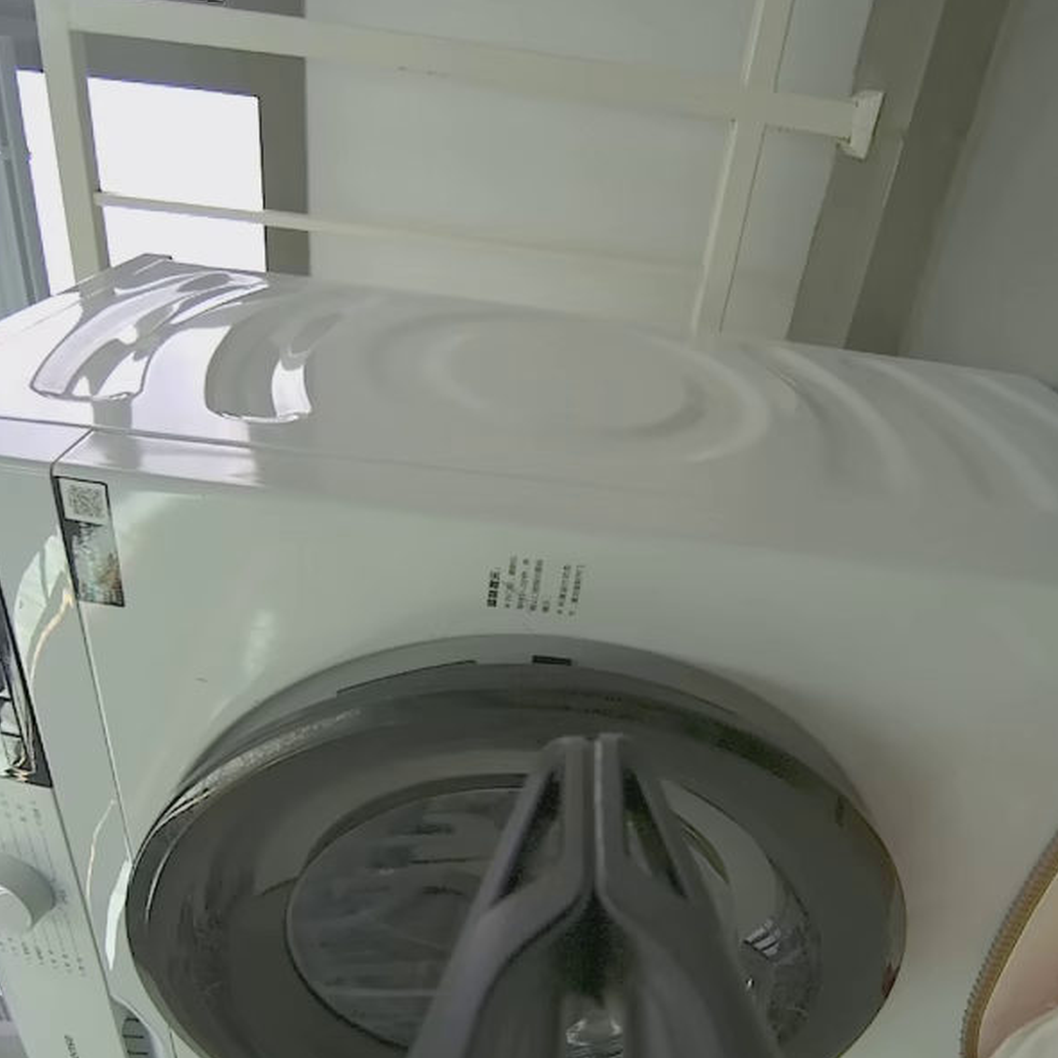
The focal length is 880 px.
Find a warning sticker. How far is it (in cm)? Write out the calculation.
Position in the image: (530, 584)
Edges: (486, 582), (582, 588)
Size in the image = sqrt((582 - 486)^2 + (588 - 582)^2) = 96 px
Real size ≈ 4.7 cm
Distance from the camera = focal length * real size / size in the image = 880 * 4.7 / 96 = 43.1 cm
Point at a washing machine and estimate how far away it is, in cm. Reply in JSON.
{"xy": [299, 539], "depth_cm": 41.9}
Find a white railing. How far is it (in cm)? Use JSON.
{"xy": [752, 106], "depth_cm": 103.4}
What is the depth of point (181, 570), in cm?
42.9
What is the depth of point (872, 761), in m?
0.48
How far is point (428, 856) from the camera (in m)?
0.53
